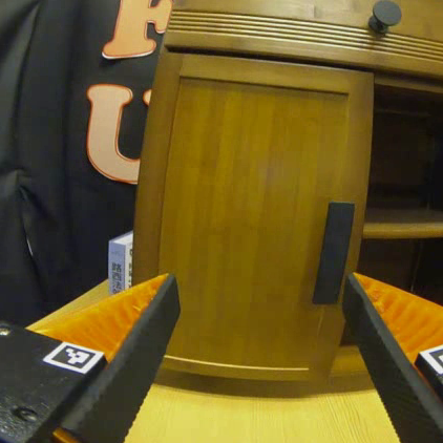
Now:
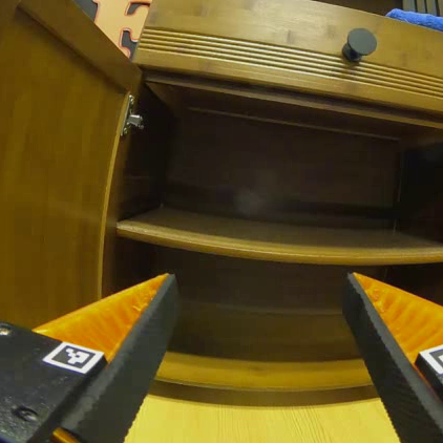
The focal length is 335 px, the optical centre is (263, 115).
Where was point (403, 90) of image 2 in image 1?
[431, 60]
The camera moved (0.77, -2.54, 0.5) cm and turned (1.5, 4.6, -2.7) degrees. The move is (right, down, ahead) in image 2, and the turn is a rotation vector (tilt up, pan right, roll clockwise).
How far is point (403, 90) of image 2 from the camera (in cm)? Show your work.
Same point in image 1: (431, 60)
Lens distortion: too large to triangulate
Estimated depth ~ 42.2 cm
